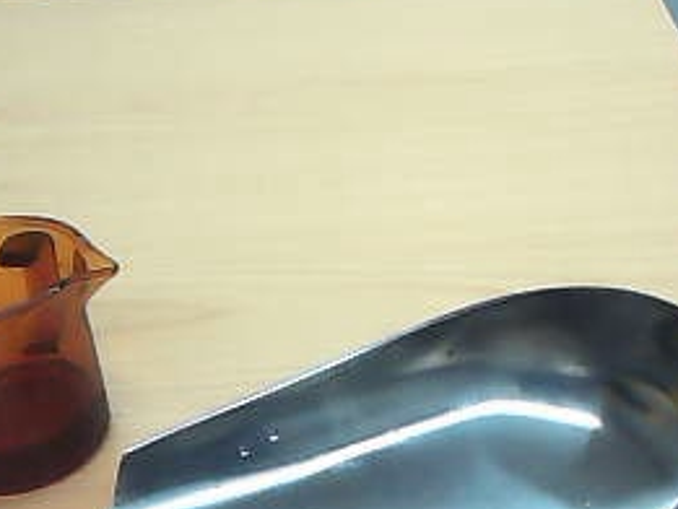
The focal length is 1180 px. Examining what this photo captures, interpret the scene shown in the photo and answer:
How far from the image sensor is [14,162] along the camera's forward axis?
0.546 m

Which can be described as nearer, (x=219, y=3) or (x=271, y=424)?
(x=271, y=424)

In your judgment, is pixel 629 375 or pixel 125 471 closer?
pixel 629 375

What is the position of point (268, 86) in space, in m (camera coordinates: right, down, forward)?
(-0.035, -0.084, 0.593)

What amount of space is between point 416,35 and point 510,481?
37.4 centimetres

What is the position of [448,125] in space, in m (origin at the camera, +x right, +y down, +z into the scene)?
(0.050, -0.059, 0.534)

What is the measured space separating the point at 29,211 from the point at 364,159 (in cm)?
14.1

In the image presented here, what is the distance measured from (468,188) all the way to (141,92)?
20.2cm

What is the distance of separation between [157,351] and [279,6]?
0.342 metres

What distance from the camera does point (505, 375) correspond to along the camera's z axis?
1.039 ft

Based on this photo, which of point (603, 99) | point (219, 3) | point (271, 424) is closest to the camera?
point (271, 424)

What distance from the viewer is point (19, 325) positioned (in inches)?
13.10

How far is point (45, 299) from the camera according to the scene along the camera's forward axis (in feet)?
1.097

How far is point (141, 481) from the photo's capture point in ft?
1.081

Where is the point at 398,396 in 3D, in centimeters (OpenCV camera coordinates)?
(1.6, 3.9, 32.2)

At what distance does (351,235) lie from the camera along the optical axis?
0.460 metres

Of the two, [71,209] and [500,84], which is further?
[500,84]

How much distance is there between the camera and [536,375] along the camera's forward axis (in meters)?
0.314

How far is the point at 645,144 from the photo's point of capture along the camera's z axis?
49.9cm

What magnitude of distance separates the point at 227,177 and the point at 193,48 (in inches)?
6.37

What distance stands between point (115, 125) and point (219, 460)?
0.922 ft

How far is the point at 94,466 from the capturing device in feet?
1.176

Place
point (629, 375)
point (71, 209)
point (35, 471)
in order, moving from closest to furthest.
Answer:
point (629, 375)
point (35, 471)
point (71, 209)
